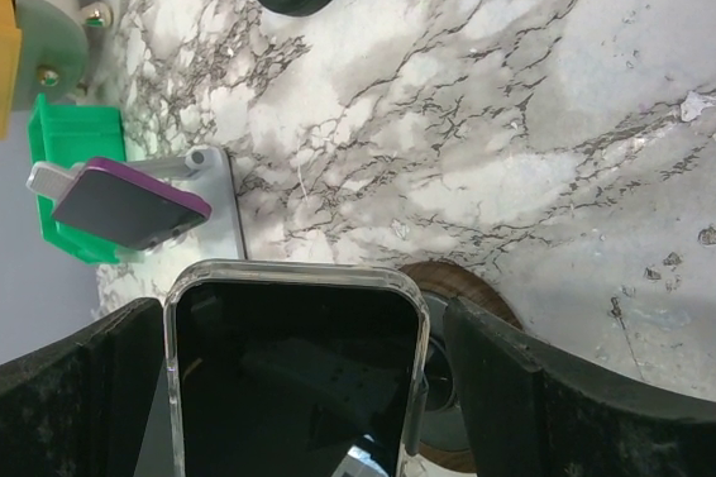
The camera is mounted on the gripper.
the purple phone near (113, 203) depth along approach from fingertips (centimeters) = 12.8
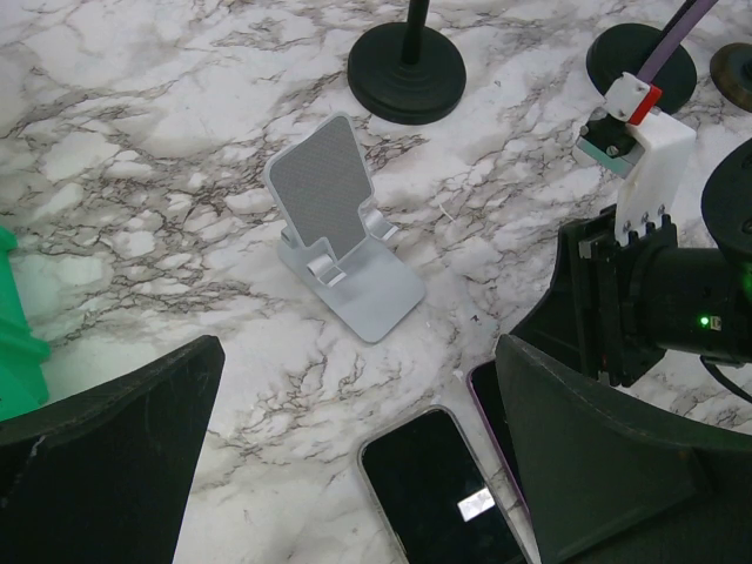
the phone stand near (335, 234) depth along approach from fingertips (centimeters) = 14.1
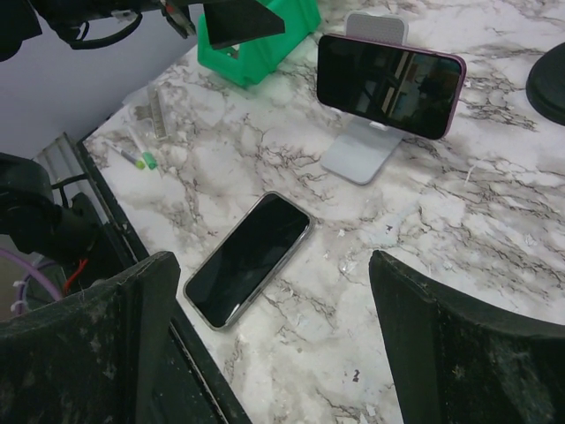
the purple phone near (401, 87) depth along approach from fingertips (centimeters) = 20.1
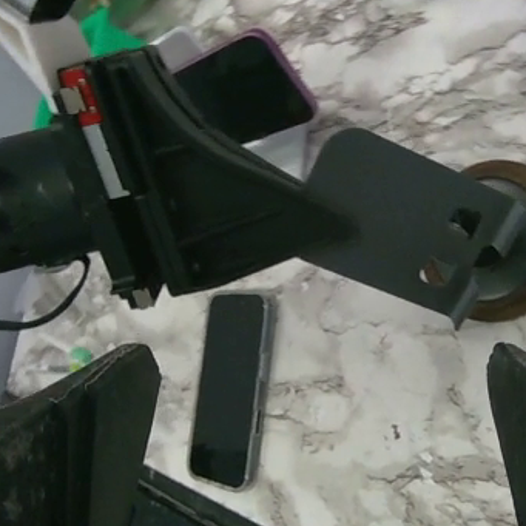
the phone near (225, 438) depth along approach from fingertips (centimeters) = 12.3
